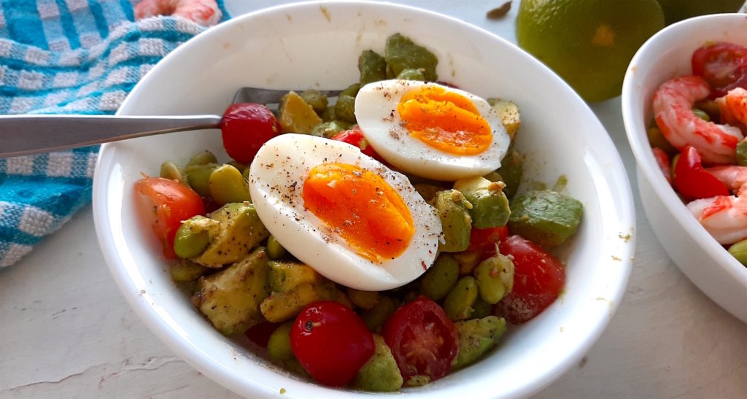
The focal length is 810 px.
the orange egg yolk located at (360, 210) len (meters): 0.031
breadth of the green edamame bean located at (494, 278) (meters): 0.010
the diced avocado located at (235, 294) grasp width (meters): 0.017
farther one between the red tomato located at (529, 280) and the pink shrimp located at (690, 123): pink shrimp
